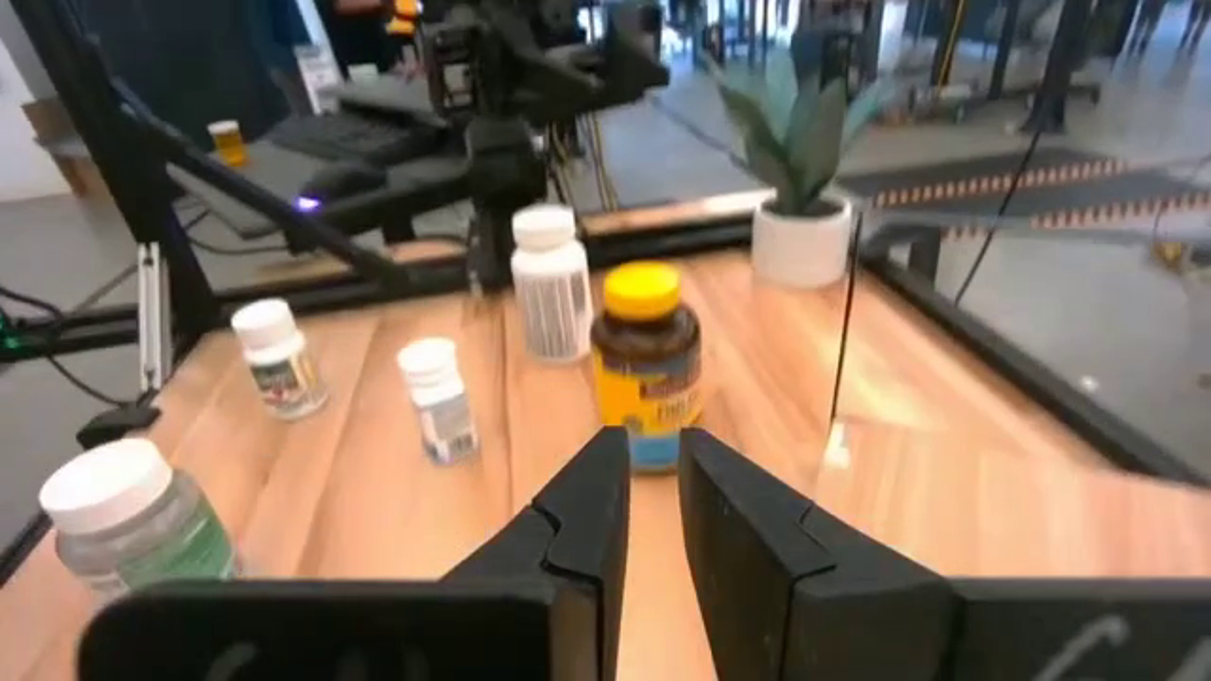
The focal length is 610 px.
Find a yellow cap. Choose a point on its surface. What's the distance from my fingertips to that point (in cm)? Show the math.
Where the fingertips would meet: at (661, 449), depth ≈ 10.9 cm
Yellow cap: at (640, 282), depth ≈ 37.5 cm
Forward = object depth - fingertip depth = 37.5 - 10.9 = 26.6 cm
Right of the fingertips ≈ 1.3 cm
Down from the fingertips ≈ -5.6 cm
Distance = √(forward² + right² + down²) = √(26.6² + 1.3² + (-5.6)²) = 27.2 cm
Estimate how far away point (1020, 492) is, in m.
0.32
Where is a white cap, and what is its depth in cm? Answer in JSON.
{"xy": [116, 479], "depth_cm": 29.5}
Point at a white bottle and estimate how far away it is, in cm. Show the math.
Position in the image: (549, 256)
Edge pixels: (543, 204), (559, 360)
Apparent span = √((559 - 543)² + (360 - 204)²) = 157 px
Physical span ≈ 13.6 cm
Distance from the camera = focal length × physical span / apparent span = 610 × 13.6 / 157 = 52.8 cm
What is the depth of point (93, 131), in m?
0.56
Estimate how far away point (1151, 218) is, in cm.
256.4
